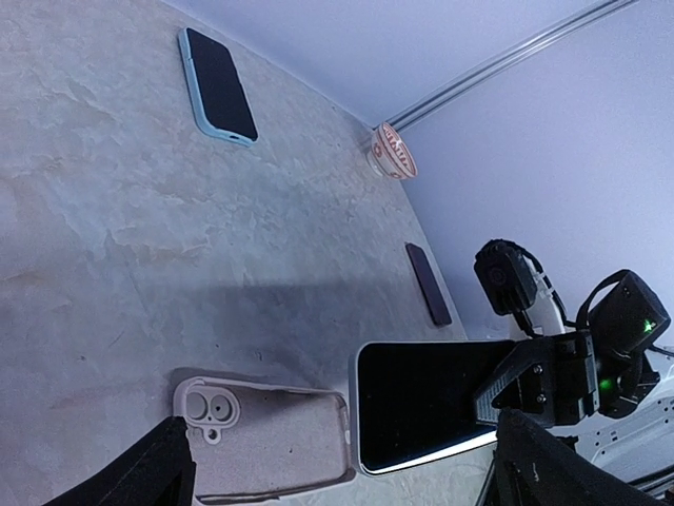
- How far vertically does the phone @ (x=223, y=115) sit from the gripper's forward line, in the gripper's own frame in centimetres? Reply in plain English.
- In the eye-in-hand camera, the up/down gap between the gripper's aim and the phone @ (x=223, y=115) is 6.2 centimeters up.
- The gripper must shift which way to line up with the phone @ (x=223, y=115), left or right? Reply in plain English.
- To grasp the phone @ (x=223, y=115), the jaws have to slide left.
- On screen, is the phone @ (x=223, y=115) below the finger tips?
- No.
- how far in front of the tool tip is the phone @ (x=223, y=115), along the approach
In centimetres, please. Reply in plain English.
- Depth-wise, along the approach, the phone @ (x=223, y=115) lies in front of the fingers by 28.2 centimeters.
